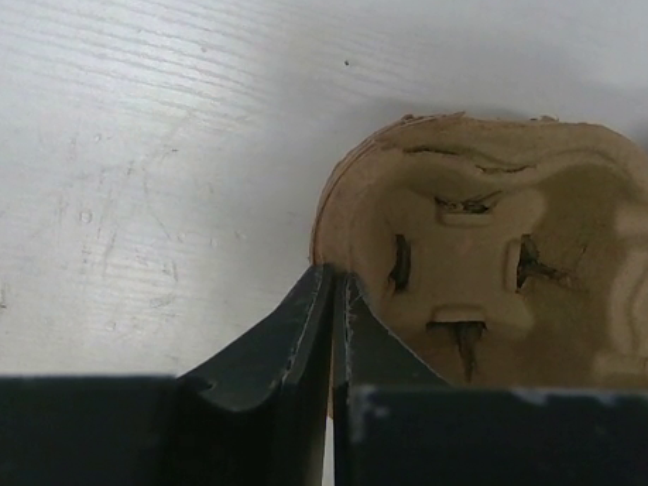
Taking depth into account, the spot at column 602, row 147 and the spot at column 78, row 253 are 18.1 cm apart.
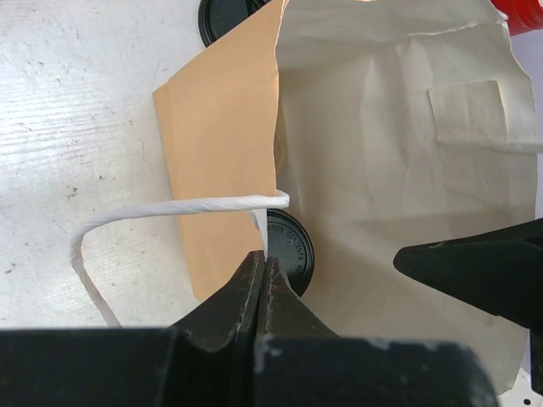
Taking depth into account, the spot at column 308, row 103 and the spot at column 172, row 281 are 21.8 cm apart.
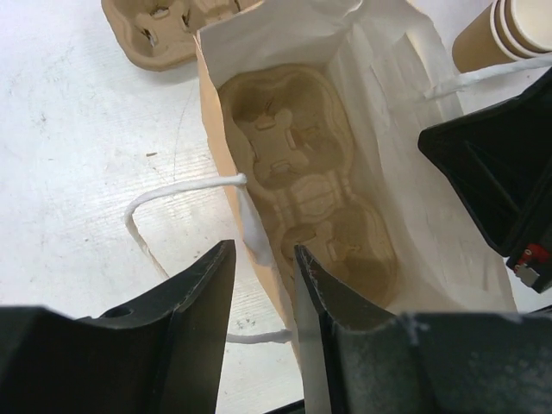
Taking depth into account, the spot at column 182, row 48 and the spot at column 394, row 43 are 24.3 cm apart.
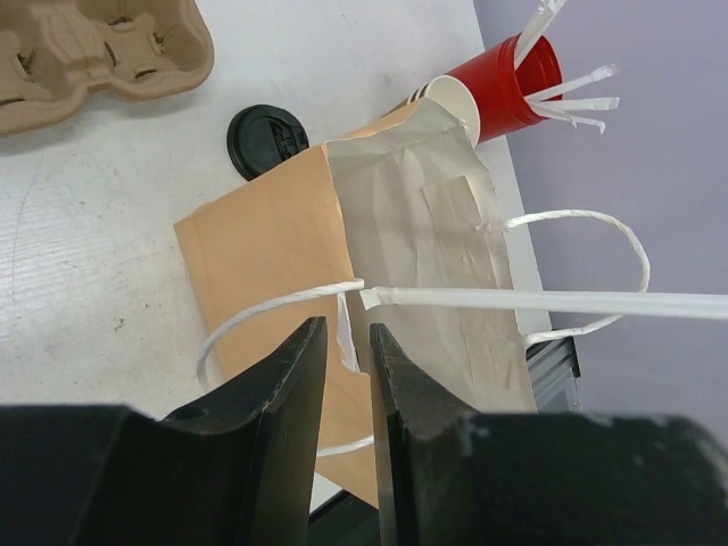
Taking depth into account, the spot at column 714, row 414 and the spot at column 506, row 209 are 43.8 cm apart.
